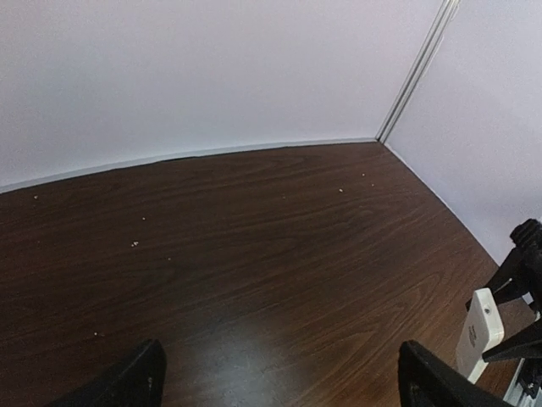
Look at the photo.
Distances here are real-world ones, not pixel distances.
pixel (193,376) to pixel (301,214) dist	322 millimeters
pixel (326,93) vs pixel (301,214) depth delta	137 millimeters
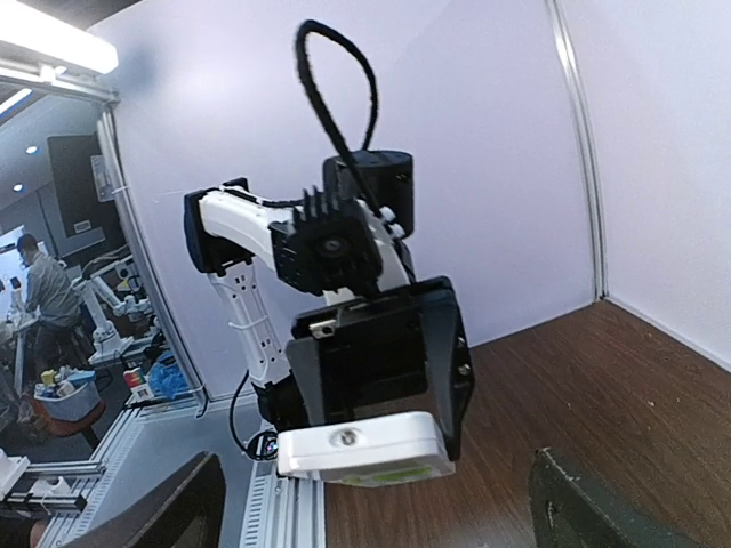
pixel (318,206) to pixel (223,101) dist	648 millimeters
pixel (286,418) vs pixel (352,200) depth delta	426 millimeters
